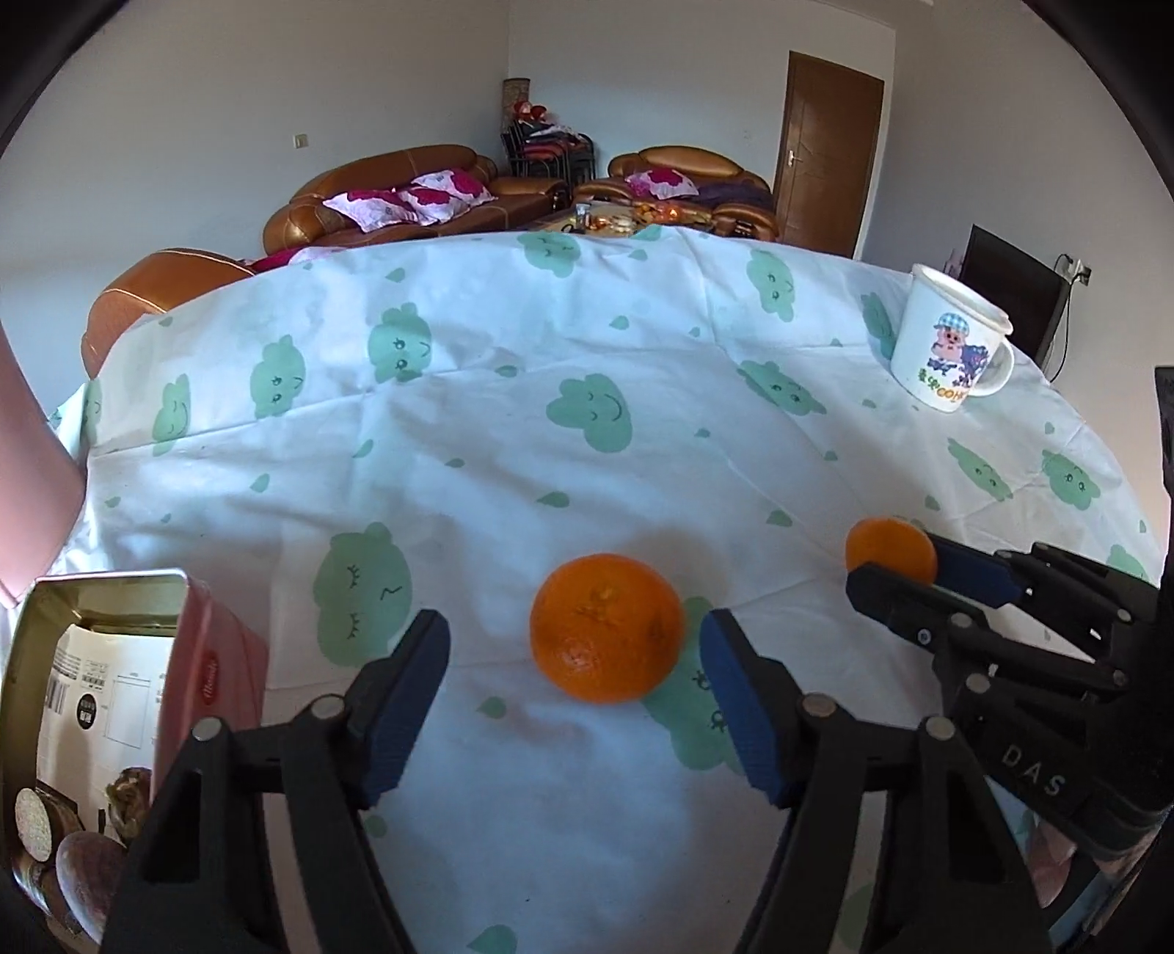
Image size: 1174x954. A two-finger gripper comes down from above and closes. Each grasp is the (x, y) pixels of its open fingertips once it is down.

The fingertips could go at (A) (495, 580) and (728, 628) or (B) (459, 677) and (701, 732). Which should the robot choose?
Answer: A

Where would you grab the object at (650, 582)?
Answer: [[501, 625], [701, 660]]

